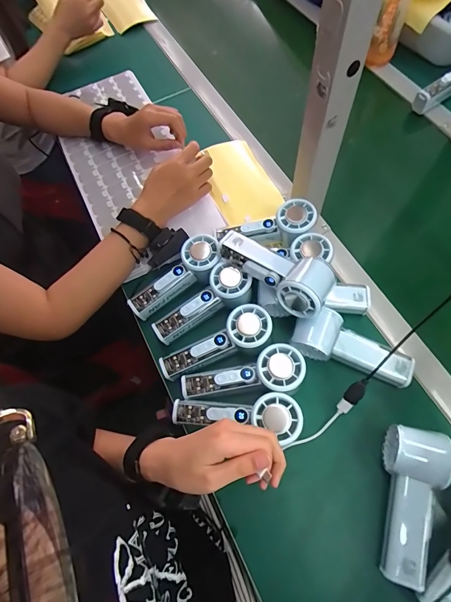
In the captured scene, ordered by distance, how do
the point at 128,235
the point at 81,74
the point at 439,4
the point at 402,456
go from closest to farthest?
the point at 402,456, the point at 128,235, the point at 439,4, the point at 81,74

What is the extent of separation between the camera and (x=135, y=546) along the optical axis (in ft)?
1.012

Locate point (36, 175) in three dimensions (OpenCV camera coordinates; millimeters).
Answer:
(-555, -368, 1008)

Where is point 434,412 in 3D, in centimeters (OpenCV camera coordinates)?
(24.9, 13.3, 41.0)

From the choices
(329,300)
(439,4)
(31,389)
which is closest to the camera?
(329,300)

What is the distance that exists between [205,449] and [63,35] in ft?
3.064

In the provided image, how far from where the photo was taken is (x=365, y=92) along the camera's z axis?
0.782 meters

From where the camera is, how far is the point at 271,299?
0.461 meters

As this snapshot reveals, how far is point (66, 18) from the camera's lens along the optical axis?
0.747m

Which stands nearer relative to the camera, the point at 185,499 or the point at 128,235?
the point at 185,499

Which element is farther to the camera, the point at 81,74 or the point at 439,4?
the point at 81,74

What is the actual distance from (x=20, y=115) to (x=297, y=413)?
0.716m

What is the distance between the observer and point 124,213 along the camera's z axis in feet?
1.647

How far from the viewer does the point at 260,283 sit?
46.0 centimetres

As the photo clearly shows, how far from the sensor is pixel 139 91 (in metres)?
0.734

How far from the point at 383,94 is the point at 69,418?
124.5 cm

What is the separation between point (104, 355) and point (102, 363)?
0.095 ft

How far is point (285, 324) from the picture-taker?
498mm

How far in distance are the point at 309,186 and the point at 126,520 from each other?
45.6 cm

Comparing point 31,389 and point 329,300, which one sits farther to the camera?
point 31,389

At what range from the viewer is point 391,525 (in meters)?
0.366

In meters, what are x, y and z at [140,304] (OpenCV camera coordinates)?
(-0.122, 0.005, 0.493)

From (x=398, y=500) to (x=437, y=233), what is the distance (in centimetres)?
65.3
